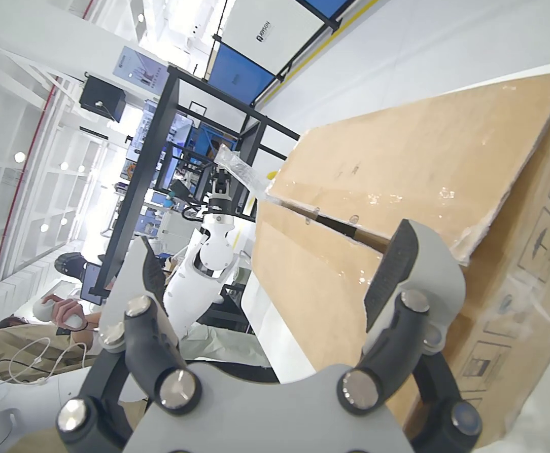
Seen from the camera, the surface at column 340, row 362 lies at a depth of 18 cm.
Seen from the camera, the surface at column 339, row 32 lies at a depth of 239 cm.
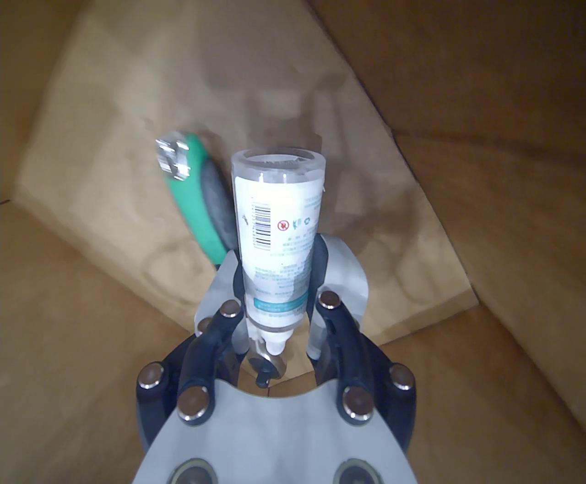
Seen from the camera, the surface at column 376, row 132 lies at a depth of 12 cm.
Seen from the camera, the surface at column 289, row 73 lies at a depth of 10 cm.
